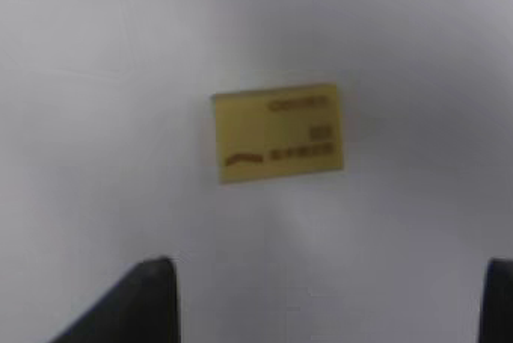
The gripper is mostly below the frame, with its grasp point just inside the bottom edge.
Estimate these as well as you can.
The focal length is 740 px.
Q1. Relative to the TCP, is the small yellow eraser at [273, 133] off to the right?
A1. No

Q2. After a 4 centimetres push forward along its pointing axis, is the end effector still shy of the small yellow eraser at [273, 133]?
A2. Yes

